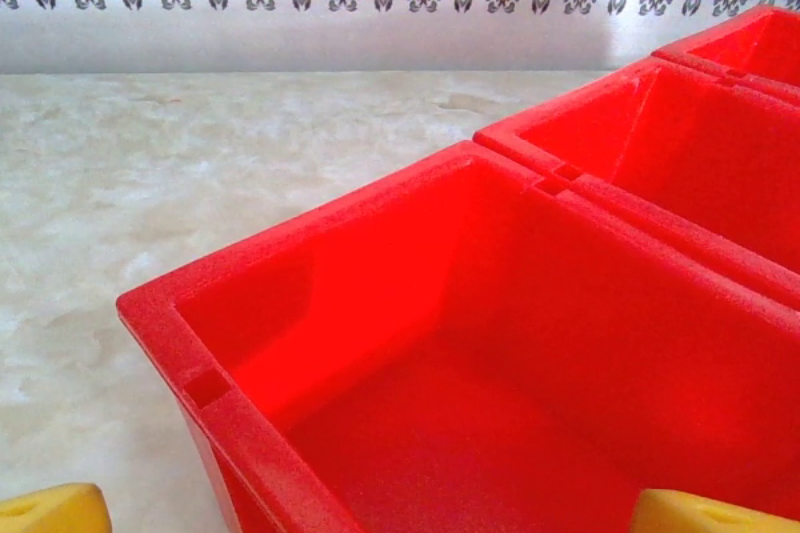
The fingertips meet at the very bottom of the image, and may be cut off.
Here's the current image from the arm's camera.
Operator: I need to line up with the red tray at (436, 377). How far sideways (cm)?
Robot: 2.5 cm to the right
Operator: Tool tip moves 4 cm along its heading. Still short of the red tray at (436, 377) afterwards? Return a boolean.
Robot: true
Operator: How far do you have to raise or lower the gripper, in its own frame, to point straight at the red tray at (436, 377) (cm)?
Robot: 3.2 cm down
